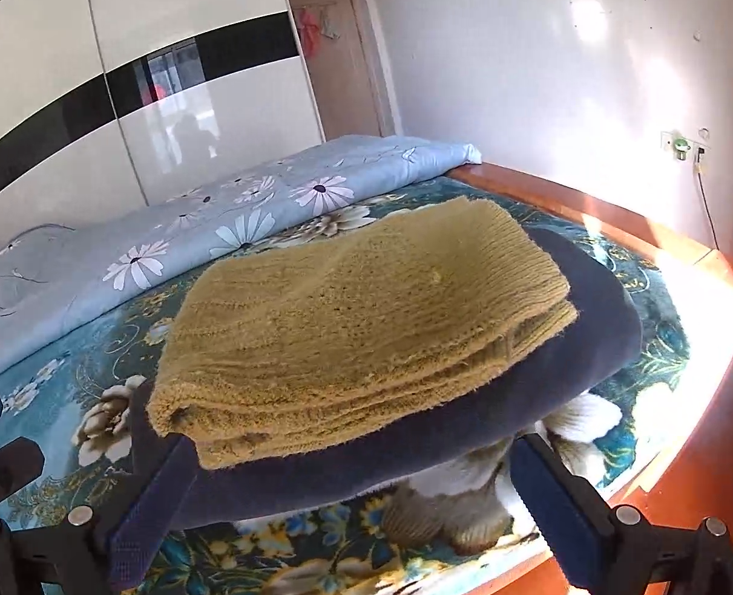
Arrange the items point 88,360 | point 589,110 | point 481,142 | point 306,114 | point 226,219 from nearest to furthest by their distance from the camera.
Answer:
point 88,360
point 226,219
point 589,110
point 306,114
point 481,142

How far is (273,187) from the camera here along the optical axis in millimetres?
946

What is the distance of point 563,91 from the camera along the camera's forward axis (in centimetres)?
153.8

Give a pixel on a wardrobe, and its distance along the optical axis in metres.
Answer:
[123, 101], 1.458 metres

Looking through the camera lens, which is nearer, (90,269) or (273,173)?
(90,269)

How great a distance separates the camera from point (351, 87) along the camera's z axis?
3330 mm

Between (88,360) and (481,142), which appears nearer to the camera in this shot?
(88,360)

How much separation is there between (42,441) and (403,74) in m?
3.540

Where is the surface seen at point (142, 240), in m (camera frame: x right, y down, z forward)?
(-0.625, -0.173, 0.902)

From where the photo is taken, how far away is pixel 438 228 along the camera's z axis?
300 millimetres

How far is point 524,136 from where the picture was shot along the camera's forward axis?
2.001 metres

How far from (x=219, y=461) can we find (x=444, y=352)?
0.143m

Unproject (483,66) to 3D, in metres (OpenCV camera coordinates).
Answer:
(0.784, -1.543, 2.032)

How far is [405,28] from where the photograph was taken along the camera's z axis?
256.1 centimetres

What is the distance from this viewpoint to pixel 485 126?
230.7 centimetres

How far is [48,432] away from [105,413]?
14.2cm

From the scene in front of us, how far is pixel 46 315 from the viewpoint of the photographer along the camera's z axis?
2.154 ft

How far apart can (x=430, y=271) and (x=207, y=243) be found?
0.632 metres
